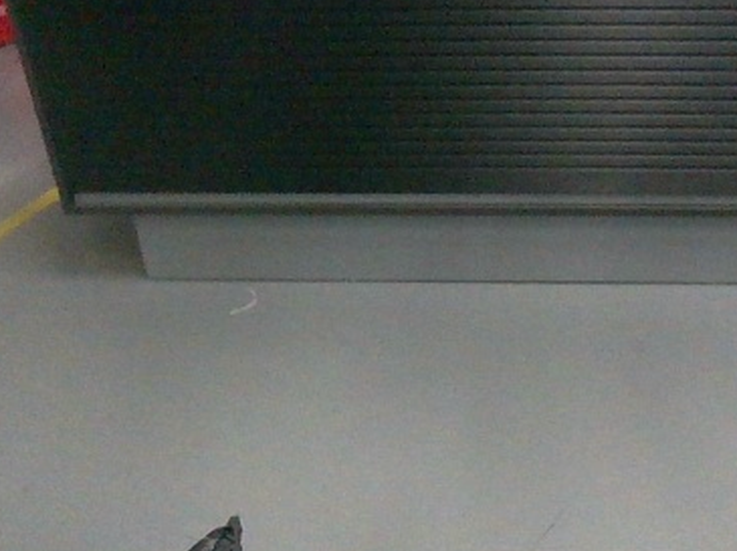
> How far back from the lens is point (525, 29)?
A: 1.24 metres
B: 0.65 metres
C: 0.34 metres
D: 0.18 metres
A: 1.24 metres
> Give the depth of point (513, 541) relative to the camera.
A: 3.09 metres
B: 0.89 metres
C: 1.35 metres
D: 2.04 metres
B: 0.89 metres
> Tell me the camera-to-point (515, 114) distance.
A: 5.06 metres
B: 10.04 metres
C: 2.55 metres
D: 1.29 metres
D: 1.29 metres
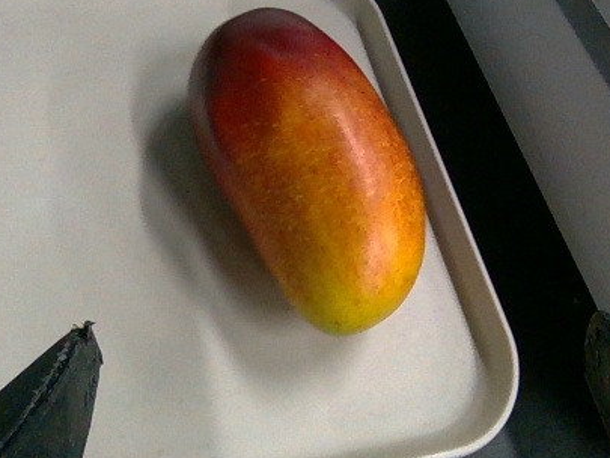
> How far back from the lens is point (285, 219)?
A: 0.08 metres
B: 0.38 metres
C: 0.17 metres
C: 0.17 metres
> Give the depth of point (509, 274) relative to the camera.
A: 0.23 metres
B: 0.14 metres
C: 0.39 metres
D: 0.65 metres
A: 0.23 metres
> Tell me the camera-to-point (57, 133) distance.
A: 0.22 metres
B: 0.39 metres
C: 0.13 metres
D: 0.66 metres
A: 0.22 metres
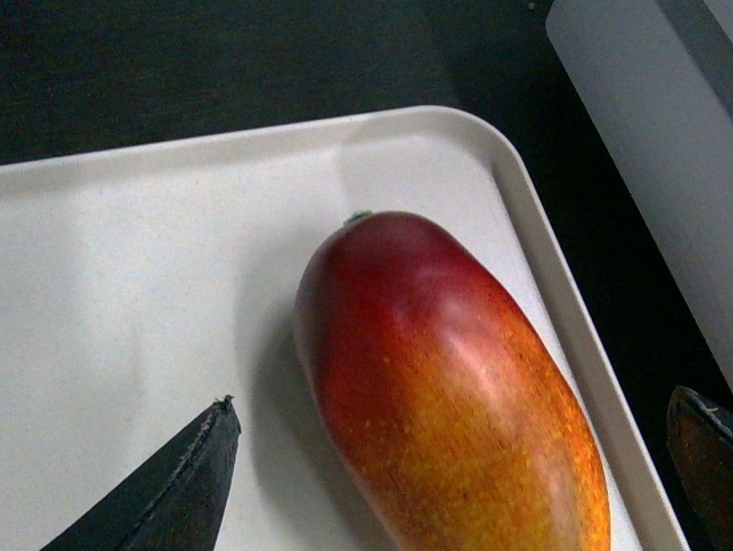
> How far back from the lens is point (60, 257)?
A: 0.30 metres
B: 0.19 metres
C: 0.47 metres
B: 0.19 metres
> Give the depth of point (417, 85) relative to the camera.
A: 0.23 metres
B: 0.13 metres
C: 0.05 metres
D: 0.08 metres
A: 0.23 metres
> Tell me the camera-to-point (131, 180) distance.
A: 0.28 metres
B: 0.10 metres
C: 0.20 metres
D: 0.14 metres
C: 0.20 metres
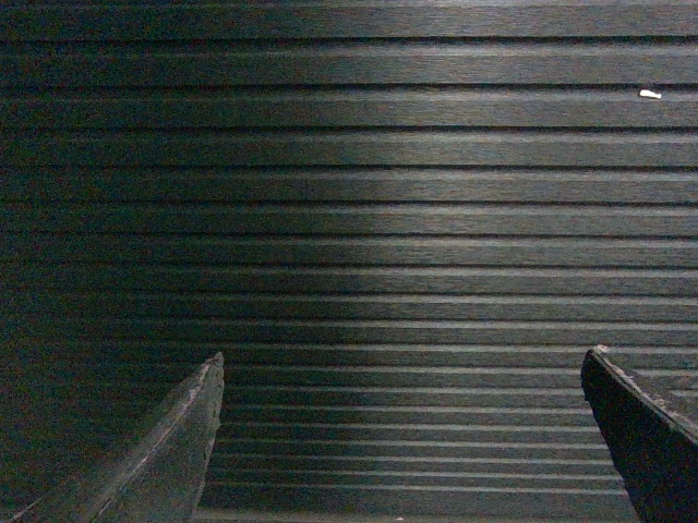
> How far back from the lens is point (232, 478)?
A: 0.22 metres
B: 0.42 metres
B: 0.42 metres
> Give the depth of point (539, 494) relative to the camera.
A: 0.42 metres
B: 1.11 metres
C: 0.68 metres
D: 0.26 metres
A: 0.42 metres
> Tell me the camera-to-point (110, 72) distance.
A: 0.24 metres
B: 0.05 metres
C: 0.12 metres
A: 0.24 metres
